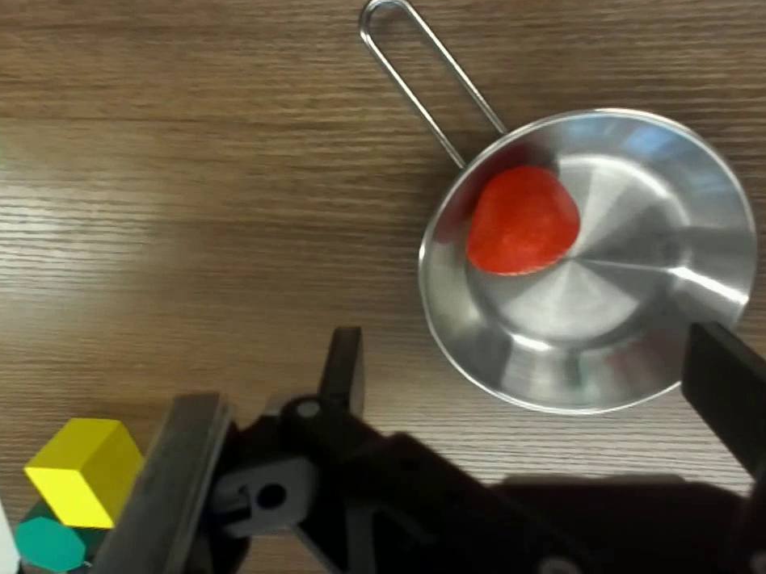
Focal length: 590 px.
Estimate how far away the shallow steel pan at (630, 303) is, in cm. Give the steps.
True size ≈ 12.1 cm
Edges: (458, 368), (575, 111)
Size in pixels = √((575 − 458)² + (368 − 111)²) = 282 px
Distance from the camera = focal length × true size / size in pixels = 590 × 12.1 / 282 = 25.3 cm
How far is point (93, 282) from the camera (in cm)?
28.9
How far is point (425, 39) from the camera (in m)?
0.237
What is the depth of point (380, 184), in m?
0.260
